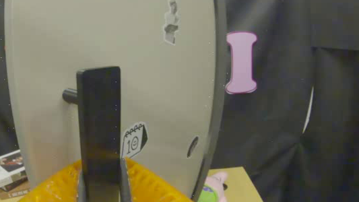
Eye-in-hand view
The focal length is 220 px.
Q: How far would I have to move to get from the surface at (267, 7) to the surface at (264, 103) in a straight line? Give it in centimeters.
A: Approximately 53.4 cm.
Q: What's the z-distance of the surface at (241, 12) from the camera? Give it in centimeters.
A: Looks like 91.8 cm.
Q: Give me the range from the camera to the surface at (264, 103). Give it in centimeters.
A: 107.1 cm.
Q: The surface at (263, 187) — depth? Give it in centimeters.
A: The depth is 125.5 cm.
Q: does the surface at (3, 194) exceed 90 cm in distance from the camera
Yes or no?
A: no
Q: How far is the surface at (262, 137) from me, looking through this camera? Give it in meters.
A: I'd say 1.132 m.
